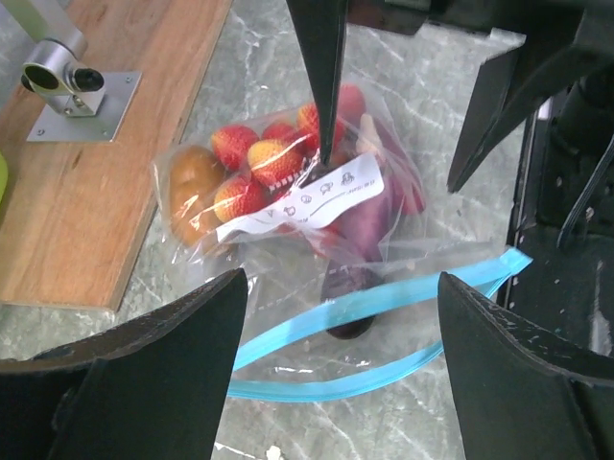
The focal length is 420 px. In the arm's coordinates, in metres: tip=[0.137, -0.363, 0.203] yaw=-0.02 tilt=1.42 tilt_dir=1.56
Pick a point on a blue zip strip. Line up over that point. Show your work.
Blue zip strip: at (380, 305)
Going straight down, the gripper lands at: (354, 323)
Gap right in the image ≈ 0.013 m
Gap up in the image ≈ 0.009 m
Image right, in the arm's axes = (cos(yaw), sin(yaw)) = (cos(-0.02), sin(-0.02)) = (1.000, -0.020)
Image up, in the arm's axes = (-sin(yaw), cos(yaw)) = (0.020, 1.000)
Move = gap right × image right + gap up × image up = 0.013 × (1.000, -0.020) + 0.009 × (0.020, 1.000) = (0.013, 0.009) m
Target = tip + move = (0.137, -0.363) + (0.013, 0.009) = (0.150, -0.354) m
Length of the move = √(0.013² + 0.009²) = 0.016 m
Lined up before the move (within 0.02 m)? 0.016 < 0.02, so yes
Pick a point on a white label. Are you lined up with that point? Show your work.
White label: at (309, 205)
Going straight down, the gripper lands at: (354, 323)
Gap right in the image ≈ -0.037 m
Gap up in the image ≈ 0.100 m
Image right, in the arm's axes = (cos(yaw), sin(yaw)) = (cos(-0.02), sin(-0.02)) = (1.000, -0.020)
Image up, in the arm's axes = (-sin(yaw), cos(yaw)) = (0.020, 1.000)
Move = gap right × image right + gap up × image up = -0.037 × (1.000, -0.020) + 0.100 × (0.020, 1.000) = (-0.035, 0.101) m
Target = tip + move = (0.137, -0.363) + (-0.035, 0.101) = (0.102, -0.262) m
Length of the move = √((-0.035)² + 0.101²) = 0.107 m
Lined up (within 0.02 m)? 0.107 ≥ 0.02, so no
